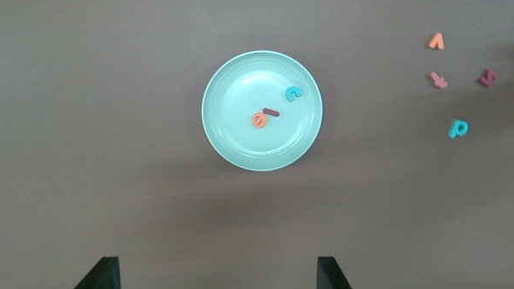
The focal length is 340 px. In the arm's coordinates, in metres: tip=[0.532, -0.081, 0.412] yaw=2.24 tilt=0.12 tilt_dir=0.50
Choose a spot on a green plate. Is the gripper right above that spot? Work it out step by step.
Green plate: pixel (238, 125)
Spot straight below the gripper: (239, 125)
Gap right in the picture ≈ -0.001 m
Gap up in the picture ≈ 0.000 m
Picture right, in the arm's axes = (cos(yaw), sin(yaw)) = (cos(2.24), sin(2.24)) = (-0.620, 0.784)
Picture up, in the arm's axes = (-sin(yaw), cos(yaw)) = (-0.784, -0.620)
Move = gap right × picture right + gap up × picture up = -0.001 × (-0.620, 0.784) + 0.000 × (-0.784, -0.620) = (0.001, -0.001) m
Target = tip + move = (0.532, -0.081) + (0.001, -0.001) = (0.533, -0.082) m
Length of the move = √(0.001² + (-0.001)²) = 0.001 m
Lined up (within 0.02 m)? 0.001 < 0.02, so yes
